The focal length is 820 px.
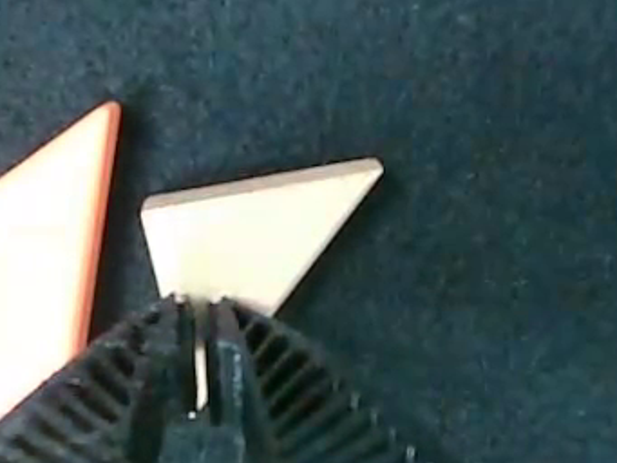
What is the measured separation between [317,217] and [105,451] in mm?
44

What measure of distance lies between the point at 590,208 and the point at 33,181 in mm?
83

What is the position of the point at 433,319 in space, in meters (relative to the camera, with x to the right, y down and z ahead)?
(0.019, 0.014, 0.130)

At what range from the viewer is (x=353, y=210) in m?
0.125

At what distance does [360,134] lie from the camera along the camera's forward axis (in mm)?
123

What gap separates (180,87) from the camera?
12.1cm

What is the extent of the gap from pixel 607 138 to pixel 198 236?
62 millimetres

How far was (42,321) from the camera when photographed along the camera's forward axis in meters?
0.123

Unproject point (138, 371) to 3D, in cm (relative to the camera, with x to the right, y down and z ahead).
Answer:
(-2.3, 1.9, 10.8)

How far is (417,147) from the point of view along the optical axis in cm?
12.4

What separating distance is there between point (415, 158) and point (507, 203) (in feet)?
0.051

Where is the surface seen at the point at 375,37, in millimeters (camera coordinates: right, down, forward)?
(10, -28, 120)

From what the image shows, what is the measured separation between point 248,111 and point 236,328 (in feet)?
0.106

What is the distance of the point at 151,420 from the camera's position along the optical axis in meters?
0.106

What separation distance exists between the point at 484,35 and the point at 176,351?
0.208 ft

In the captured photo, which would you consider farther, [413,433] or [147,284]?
[147,284]

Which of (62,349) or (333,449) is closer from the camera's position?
(333,449)

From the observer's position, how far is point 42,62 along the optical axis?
120mm

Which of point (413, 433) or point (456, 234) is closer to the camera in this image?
point (413, 433)

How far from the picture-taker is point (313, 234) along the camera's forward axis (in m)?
0.119

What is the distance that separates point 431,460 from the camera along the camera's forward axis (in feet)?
0.316
